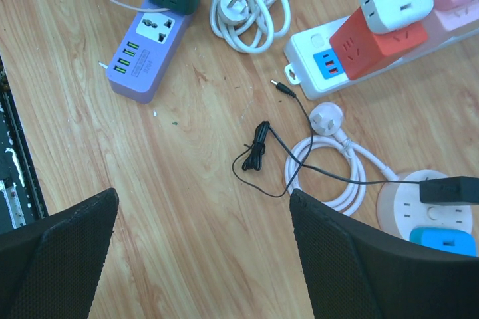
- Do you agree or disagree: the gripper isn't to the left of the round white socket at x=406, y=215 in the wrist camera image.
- disagree
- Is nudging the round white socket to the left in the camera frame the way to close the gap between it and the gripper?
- yes
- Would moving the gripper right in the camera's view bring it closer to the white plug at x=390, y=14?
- yes
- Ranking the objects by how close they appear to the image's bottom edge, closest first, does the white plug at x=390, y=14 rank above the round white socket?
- no
